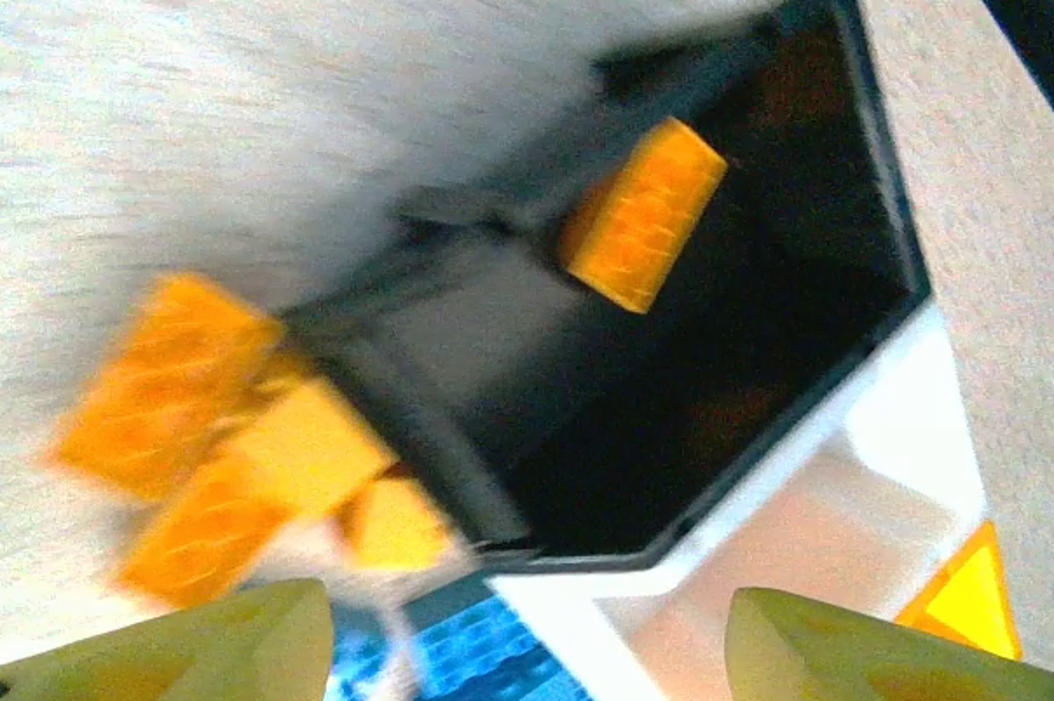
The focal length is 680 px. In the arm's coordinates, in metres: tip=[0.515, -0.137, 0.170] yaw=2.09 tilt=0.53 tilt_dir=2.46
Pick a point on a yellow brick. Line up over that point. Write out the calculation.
Yellow brick: pixel (314, 450)
Where the gripper would land: (329, 386)
Offset right in the image ~ -0.005 m
Offset up in the image ~ -0.020 m
Image right, in the arm's axes = (cos(yaw), sin(yaw)) = (cos(2.09), sin(2.09)) = (-0.496, 0.868)
Image up, in the arm's axes = (-sin(yaw), cos(yaw)) = (-0.868, -0.496)
Move = offset right * image right + offset up * image up = -0.005 * (-0.496, 0.868) + (-0.020) * (-0.868, -0.496) = (0.020, 0.006) m
Goal = tip + move = (0.515, -0.137) + (0.020, 0.006) = (0.535, -0.131) m
Length of the move = sqrt(0.020**2 + 0.006**2) = 0.021 m
Already lined up (within 0.02 m)? 0.021 >= 0.02, so no
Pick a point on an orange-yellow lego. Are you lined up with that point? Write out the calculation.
Orange-yellow lego: pixel (198, 550)
Where the gripper would land: (329, 386)
Offset right in the image ~ -0.040 m
Offset up in the image ~ -0.050 m
Image right, in the arm's axes = (cos(yaw), sin(yaw)) = (cos(2.09), sin(2.09)) = (-0.496, 0.868)
Image up, in the arm's axes = (-sin(yaw), cos(yaw)) = (-0.868, -0.496)
Move = offset right * image right + offset up * image up = -0.040 * (-0.496, 0.868) + (-0.050) * (-0.868, -0.496) = (0.063, -0.010) m
Goal = tip + move = (0.515, -0.137) + (0.063, -0.010) = (0.578, -0.147) m
Length of the move = sqrt(0.063**2 + (-0.010)**2) = 0.064 m
Lined up (within 0.02 m)? 0.064 >= 0.02, so no
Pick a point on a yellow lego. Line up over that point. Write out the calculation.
Yellow lego: pixel (629, 231)
Where the gripper would land: (329, 386)
Offset right in the image ~ 0.107 m
Offset up in the image ~ 0.039 m
Image right, in the arm's axes = (cos(yaw), sin(yaw)) = (cos(2.09), sin(2.09)) = (-0.496, 0.868)
Image up, in the arm's axes = (-sin(yaw), cos(yaw)) = (-0.868, -0.496)
Move = offset right * image right + offset up * image up = 0.107 * (-0.496, 0.868) + 0.039 * (-0.868, -0.496) = (-0.087, 0.074) m
Goal = tip + move = (0.515, -0.137) + (-0.087, 0.074) = (0.428, -0.063) m
Length of the move = sqrt((-0.087)**2 + 0.074**2) = 0.114 m
Already lined up (within 0.02 m)? 0.114 >= 0.02, so no
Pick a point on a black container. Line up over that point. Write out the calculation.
Black container: pixel (578, 428)
Where the gripper would land: (329, 386)
Offset right in the image ~ 0.099 m
Offset up in the image ~ -0.038 m
Image right, in the arm's axes = (cos(yaw), sin(yaw)) = (cos(2.09), sin(2.09)) = (-0.496, 0.868)
Image up, in the arm's axes = (-sin(yaw), cos(yaw)) = (-0.868, -0.496)
Move = offset right * image right + offset up * image up = 0.099 * (-0.496, 0.868) + (-0.038) * (-0.868, -0.496) = (-0.016, 0.105) m
Goal = tip + move = (0.515, -0.137) + (-0.016, 0.105) = (0.499, -0.032) m
Length of the move = sqrt((-0.016)**2 + 0.105**2) = 0.106 m
Already lined up (within 0.02 m)? 0.106 >= 0.02, so no
